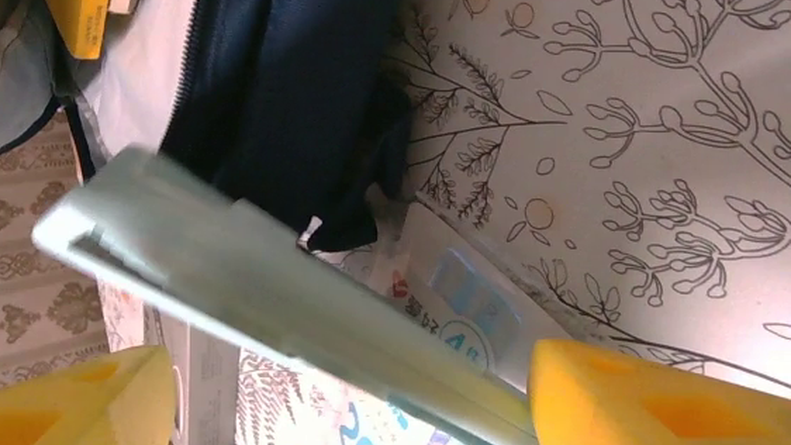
forward distance from the gripper tips along the tool axis to the white packet at pixel column 361, row 440: 3.6 in.
Own-frame vertical TCP shift toward the white packet at pixel column 361, row 440: Down.
